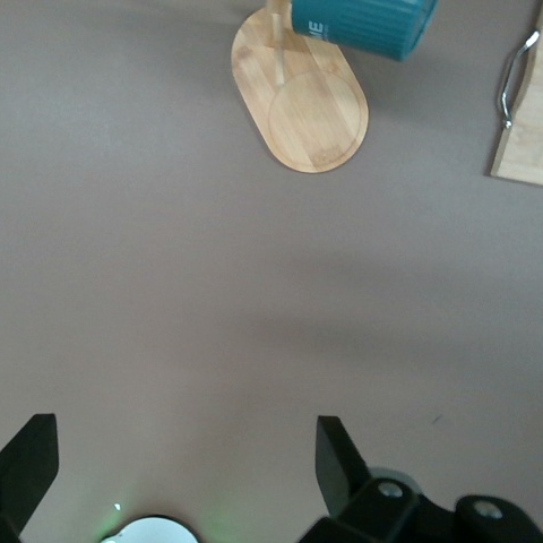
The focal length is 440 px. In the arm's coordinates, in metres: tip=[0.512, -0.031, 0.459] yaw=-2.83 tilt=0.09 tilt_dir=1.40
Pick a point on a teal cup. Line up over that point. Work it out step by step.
Teal cup: at (380, 27)
Spot straight below the gripper: (220, 266)
Gap right in the picture ~ 0.136 m
Gap up in the picture ~ 0.221 m
Picture right, in the arm's axes = (cos(yaw), sin(yaw)) = (cos(-2.83), sin(-2.83)) = (-0.952, -0.307)
Picture up, in the arm's axes = (-sin(yaw), cos(yaw)) = (0.307, -0.952)
Move = gap right * picture right + gap up * picture up = 0.136 * (-0.952, -0.307) + 0.221 * (0.307, -0.952) = (-0.062, -0.252) m
New position = tip + move = (0.512, -0.031) + (-0.062, -0.252) = (0.450, -0.283) m
Distance to move = sqrt((-0.062)**2 + (-0.252)**2) = 0.260 m
Lined up already (within 0.02 m)? 0.260 >= 0.02, so no
